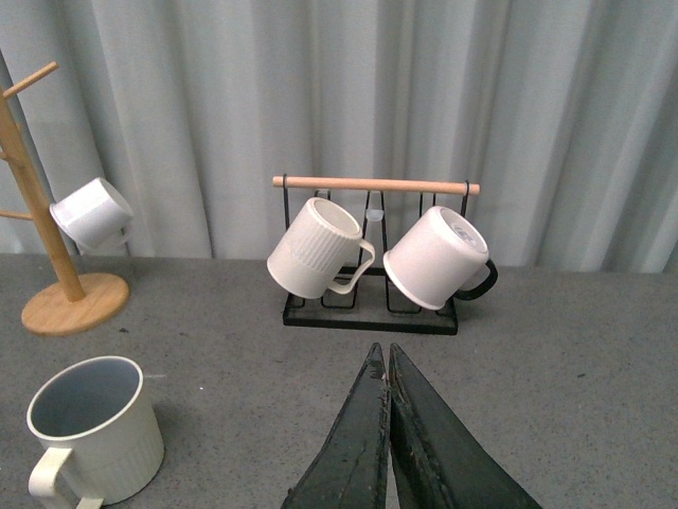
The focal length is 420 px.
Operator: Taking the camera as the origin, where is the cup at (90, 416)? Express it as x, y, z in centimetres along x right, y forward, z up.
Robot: (-21.4, 36.0, -13.5)
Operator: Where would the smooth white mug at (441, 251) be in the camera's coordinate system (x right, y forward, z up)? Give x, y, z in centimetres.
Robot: (10.7, 44.6, 0.8)
